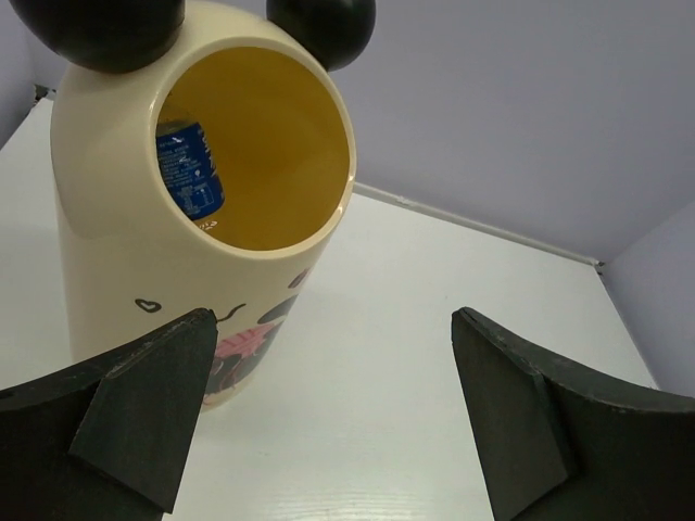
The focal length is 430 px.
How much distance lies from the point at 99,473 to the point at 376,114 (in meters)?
0.680

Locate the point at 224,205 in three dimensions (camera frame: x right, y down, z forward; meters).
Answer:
(-0.107, -0.052, 0.360)

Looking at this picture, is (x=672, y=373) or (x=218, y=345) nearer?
(x=218, y=345)

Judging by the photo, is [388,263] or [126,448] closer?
[126,448]

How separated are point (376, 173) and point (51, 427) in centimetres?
74.7

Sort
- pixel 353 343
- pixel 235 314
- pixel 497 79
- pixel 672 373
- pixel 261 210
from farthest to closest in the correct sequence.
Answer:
pixel 672 373 → pixel 497 79 → pixel 353 343 → pixel 261 210 → pixel 235 314

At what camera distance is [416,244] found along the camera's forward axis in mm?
741

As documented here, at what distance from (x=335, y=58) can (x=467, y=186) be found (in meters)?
0.582

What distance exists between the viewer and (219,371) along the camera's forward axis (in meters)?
0.366

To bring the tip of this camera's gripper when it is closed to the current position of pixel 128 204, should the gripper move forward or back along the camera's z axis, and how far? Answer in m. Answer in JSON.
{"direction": "forward", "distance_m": 0.069}

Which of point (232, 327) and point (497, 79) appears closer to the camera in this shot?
point (232, 327)

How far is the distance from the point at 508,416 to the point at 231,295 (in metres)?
0.211

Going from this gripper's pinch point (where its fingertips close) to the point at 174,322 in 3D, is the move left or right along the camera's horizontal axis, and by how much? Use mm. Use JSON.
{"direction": "left", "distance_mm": 46}

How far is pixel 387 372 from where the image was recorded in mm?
554

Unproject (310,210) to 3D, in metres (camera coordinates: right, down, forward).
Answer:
(-0.032, -0.045, 0.340)

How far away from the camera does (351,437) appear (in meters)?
0.481

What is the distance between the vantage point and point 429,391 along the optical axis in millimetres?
563

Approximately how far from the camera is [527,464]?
0.286 feet

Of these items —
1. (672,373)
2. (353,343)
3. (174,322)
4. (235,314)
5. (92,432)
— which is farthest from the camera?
(672,373)

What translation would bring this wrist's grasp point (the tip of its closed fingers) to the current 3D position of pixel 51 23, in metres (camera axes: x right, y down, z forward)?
(-0.120, -0.119, 0.027)

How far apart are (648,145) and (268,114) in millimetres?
749

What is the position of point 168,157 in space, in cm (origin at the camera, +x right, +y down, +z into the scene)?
(-13.2, -7.9, 30.6)

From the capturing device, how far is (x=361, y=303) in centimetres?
60.7

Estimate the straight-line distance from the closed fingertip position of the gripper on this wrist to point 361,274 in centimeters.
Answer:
49.3

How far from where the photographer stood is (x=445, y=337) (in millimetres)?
634

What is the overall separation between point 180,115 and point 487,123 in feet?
1.783

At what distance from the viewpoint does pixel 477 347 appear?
0.120 m
